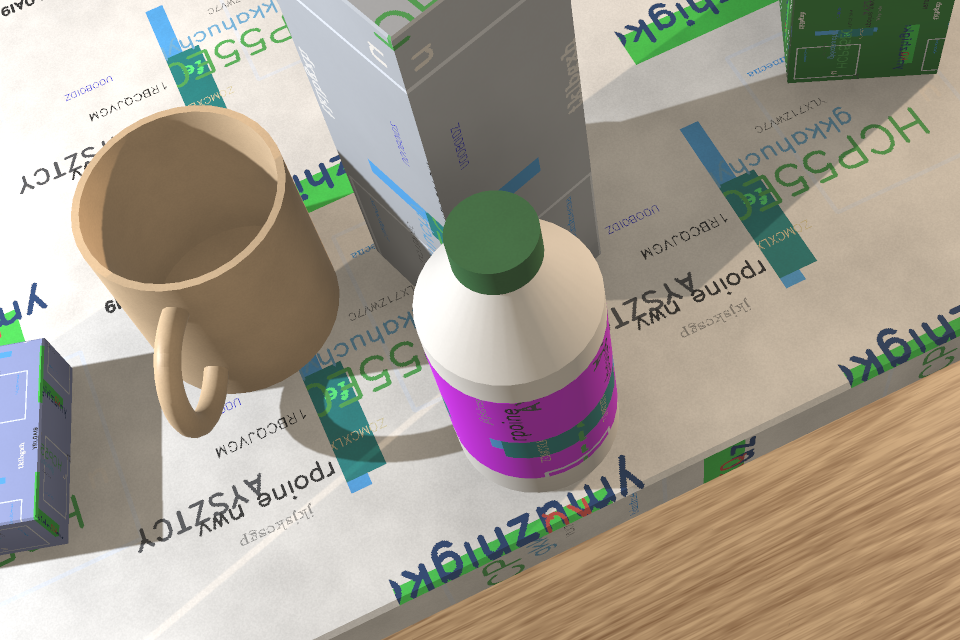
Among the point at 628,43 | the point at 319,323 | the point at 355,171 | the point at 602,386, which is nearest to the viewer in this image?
the point at 602,386

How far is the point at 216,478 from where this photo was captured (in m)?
0.540

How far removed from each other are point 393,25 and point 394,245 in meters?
0.174

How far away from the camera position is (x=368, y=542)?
518 mm

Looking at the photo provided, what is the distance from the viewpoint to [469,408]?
18.14 inches

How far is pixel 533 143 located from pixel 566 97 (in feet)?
0.063

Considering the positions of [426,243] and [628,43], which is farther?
[628,43]

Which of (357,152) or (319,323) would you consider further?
(319,323)

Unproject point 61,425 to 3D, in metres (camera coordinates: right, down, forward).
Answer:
(-0.169, 0.043, 0.549)

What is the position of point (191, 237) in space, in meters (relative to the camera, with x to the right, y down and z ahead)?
(-0.124, -0.035, 0.584)

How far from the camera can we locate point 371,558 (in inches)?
20.27

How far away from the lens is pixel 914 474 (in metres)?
1.428

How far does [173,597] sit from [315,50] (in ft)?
0.713

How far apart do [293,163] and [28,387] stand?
153 millimetres

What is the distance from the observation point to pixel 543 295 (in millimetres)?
425

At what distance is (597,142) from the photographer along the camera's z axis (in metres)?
0.591

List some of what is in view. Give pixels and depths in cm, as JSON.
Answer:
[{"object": "bottle", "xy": [519, 344], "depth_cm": 42.8}]

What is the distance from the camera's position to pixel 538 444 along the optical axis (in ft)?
1.567
